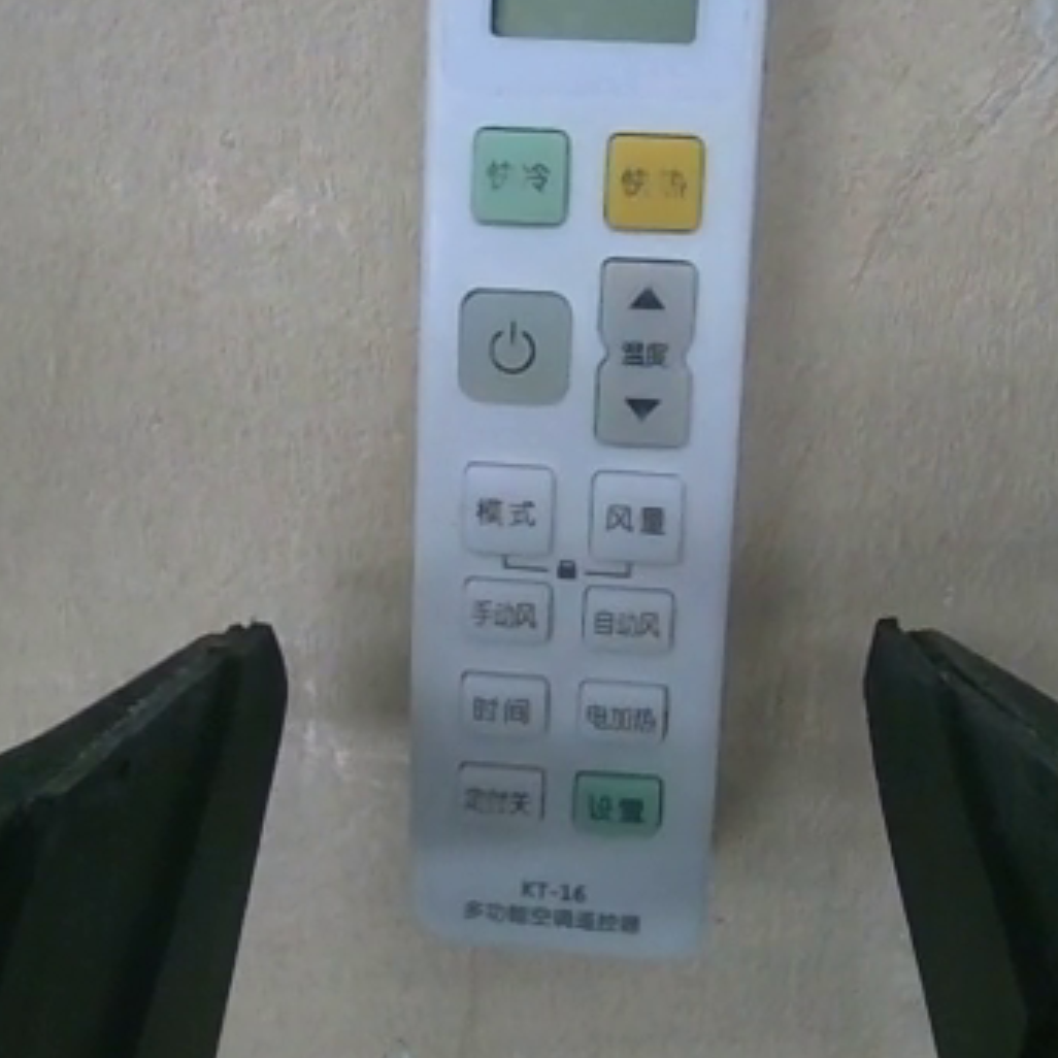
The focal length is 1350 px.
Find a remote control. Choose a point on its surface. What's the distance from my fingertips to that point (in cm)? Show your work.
Where the fingertips would meet: pixel (573, 659), depth ≈ 14.8 cm
Remote control: pixel (595, 245), depth ≈ 14.3 cm
Forward = object depth - fingertip depth = 14.3 - 14.8 = -0.5 cm
Right of the fingertips ≈ 0.2 cm
Down from the fingertips ≈ -4.5 cm
Total distance = √(forward² + right² + down²) = √((-0.5)² + 0.2² + (-4.5)²) = 4.5 cm
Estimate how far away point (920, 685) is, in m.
0.134
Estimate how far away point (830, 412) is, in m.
0.163
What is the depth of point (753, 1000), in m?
0.177
